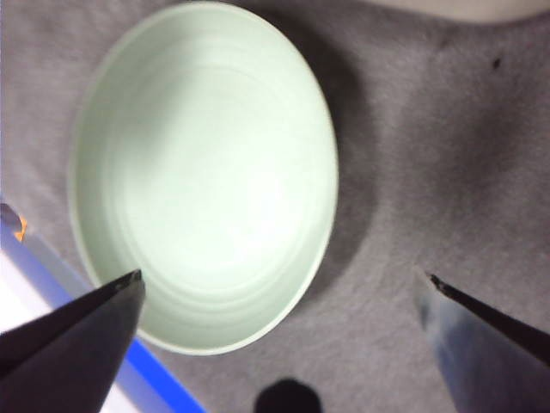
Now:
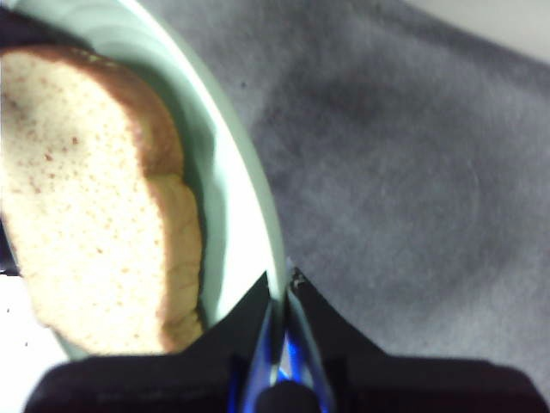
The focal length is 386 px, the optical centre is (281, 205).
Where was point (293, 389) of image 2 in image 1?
on the gripper
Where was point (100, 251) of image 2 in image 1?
out of view
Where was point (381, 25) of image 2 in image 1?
out of view
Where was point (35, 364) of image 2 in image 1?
out of view
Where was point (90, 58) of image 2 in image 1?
out of view
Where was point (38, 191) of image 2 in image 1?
out of view
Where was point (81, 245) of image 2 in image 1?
out of view
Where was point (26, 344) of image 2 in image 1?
out of view
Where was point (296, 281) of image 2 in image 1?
on the gripper
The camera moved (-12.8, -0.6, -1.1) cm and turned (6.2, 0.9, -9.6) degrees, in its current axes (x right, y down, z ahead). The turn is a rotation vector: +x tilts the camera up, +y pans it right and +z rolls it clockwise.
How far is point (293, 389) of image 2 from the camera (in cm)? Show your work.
Same point in image 1: it moves with the camera, so can't triangulate
Estimated depth ≈ 6.9 cm
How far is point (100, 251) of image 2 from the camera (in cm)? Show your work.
Same point in image 1: out of view, so can't triangulate
Estimated depth ≈ 15.6 cm
